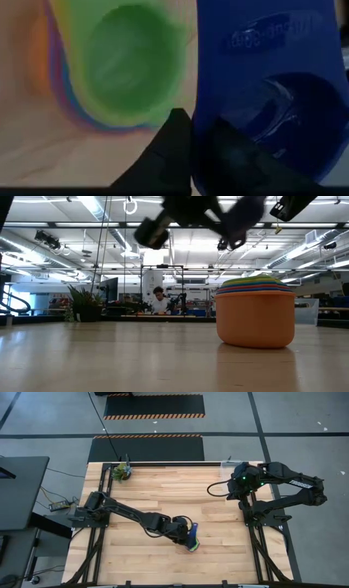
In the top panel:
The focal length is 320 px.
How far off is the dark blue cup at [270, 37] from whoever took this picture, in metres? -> 0.088 metres
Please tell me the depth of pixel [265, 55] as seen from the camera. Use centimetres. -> 9.0 centimetres
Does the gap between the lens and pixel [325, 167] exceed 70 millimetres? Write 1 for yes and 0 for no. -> 1
